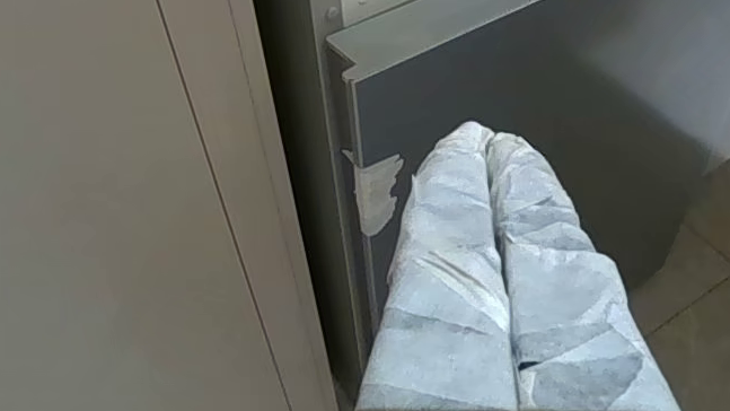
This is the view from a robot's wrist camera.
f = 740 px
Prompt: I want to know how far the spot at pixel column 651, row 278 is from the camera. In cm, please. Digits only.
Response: 136.0

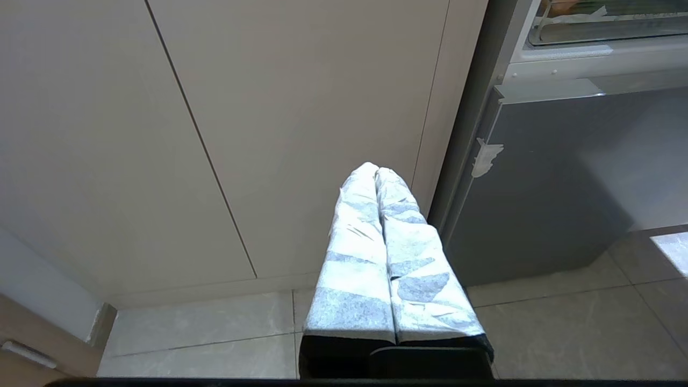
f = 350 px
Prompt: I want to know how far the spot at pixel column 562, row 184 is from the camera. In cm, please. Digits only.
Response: 84.3

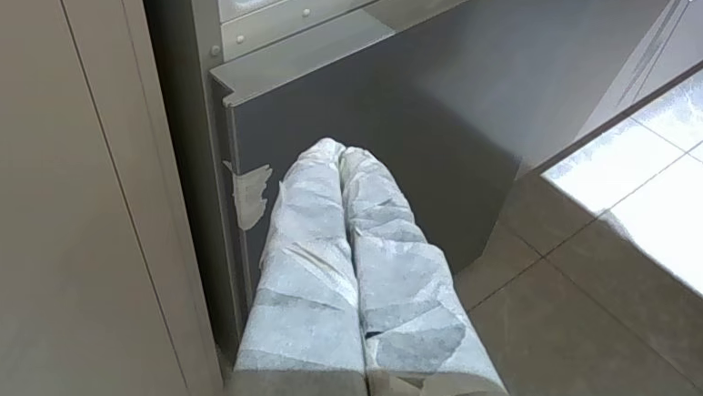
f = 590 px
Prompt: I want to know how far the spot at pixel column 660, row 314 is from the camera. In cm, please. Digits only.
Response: 139.0

